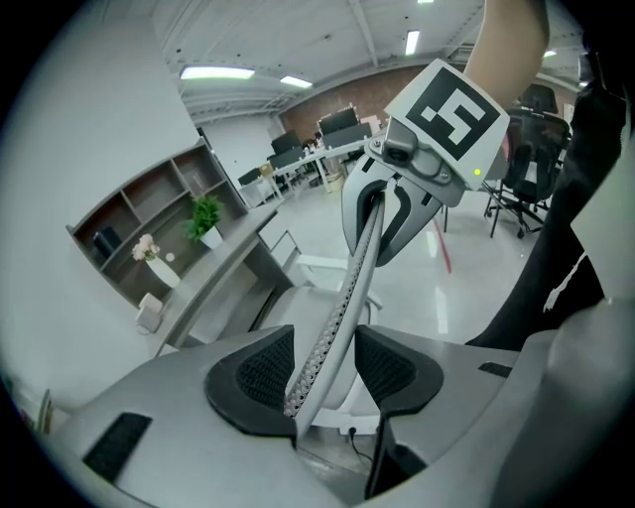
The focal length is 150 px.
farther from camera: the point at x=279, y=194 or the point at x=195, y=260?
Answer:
the point at x=279, y=194
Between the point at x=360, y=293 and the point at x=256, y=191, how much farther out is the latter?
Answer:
390.4 cm
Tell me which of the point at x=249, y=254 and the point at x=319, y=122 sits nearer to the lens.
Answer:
the point at x=249, y=254
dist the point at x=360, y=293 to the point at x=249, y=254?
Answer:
94.0 cm
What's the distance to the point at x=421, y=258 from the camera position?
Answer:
101.8 cm
